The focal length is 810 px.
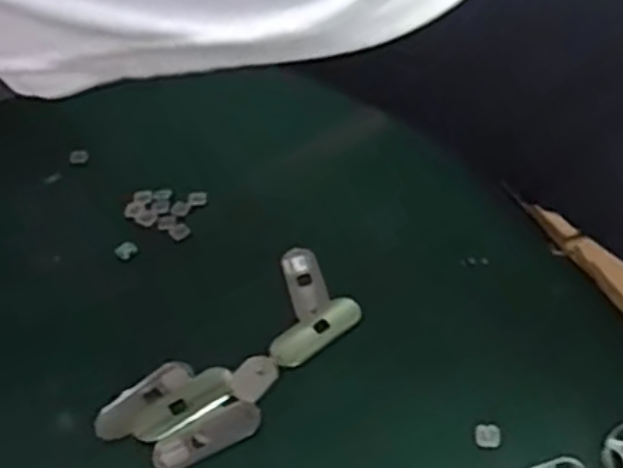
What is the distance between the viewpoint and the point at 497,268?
0.438m

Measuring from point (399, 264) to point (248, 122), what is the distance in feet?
0.471

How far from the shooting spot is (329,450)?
38.8cm

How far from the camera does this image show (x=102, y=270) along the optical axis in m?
0.464

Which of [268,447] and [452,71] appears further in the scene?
[268,447]

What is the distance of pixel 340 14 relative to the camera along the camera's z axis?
7.67 inches

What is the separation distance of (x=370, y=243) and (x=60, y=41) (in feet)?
0.864

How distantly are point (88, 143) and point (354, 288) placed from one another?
0.202 meters

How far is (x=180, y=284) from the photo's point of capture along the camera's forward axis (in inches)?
17.83

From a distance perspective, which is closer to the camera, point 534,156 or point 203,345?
point 534,156

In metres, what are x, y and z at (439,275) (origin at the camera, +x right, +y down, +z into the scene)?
(0.070, 0.023, 0.440)

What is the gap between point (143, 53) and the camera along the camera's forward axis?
21.5 cm

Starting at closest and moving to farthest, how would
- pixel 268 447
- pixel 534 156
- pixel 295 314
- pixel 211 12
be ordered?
1. pixel 211 12
2. pixel 534 156
3. pixel 268 447
4. pixel 295 314

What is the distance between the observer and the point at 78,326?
440 millimetres

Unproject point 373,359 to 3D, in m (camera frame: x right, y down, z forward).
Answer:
(0.032, 0.063, 0.415)

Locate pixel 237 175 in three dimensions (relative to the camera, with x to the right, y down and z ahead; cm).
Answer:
(-4.4, -3.6, 50.2)

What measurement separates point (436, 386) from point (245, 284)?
0.116 m

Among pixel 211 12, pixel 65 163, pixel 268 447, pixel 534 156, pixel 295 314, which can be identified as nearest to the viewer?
pixel 211 12

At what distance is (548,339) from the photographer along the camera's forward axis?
1.353 feet

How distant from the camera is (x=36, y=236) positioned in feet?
1.610

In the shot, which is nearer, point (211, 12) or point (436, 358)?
point (211, 12)

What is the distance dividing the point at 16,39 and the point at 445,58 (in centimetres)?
11.3

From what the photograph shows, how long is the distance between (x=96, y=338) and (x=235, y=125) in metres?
0.158
